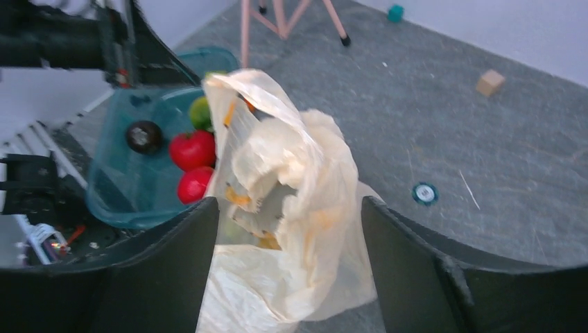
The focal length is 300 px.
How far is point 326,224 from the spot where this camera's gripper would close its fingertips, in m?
0.105

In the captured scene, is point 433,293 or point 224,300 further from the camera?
point 224,300

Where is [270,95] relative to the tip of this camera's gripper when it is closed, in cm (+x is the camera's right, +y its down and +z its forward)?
(-1.8, -8.0, 10.9)

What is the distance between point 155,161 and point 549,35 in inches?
30.03

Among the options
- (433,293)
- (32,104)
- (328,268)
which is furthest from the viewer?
(32,104)

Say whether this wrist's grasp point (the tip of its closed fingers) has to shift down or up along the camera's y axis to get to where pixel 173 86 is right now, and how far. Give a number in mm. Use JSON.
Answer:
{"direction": "up", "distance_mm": 116}

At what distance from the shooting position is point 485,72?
1.923 ft

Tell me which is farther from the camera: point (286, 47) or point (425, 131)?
point (286, 47)

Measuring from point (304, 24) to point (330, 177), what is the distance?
605mm

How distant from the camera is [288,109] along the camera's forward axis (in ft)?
0.843

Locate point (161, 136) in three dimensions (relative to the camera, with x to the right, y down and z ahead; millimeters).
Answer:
(-252, -61, 577)

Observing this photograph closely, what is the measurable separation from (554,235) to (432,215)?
16.5cm

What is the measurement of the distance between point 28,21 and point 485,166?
2.067 feet

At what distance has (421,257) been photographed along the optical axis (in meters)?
0.082

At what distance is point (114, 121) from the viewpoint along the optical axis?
1.836 ft

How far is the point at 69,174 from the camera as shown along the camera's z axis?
1.961 feet

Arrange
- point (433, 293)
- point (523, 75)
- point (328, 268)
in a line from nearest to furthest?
1. point (433, 293)
2. point (328, 268)
3. point (523, 75)

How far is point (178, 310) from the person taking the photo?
0.097 meters

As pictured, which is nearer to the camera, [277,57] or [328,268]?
[328,268]

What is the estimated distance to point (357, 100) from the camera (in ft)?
1.947

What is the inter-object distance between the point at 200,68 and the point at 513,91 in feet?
2.046

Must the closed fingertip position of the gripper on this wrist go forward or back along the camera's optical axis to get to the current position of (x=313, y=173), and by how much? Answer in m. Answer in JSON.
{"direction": "forward", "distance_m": 0.084}

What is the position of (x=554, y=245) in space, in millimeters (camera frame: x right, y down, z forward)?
(370, 110, 419)

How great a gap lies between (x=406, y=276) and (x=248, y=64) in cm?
66.6

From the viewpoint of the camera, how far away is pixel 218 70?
65.0cm

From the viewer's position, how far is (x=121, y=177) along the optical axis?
0.555 m

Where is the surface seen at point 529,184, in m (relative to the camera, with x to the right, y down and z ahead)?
(0.372, 0.026, 0.466)
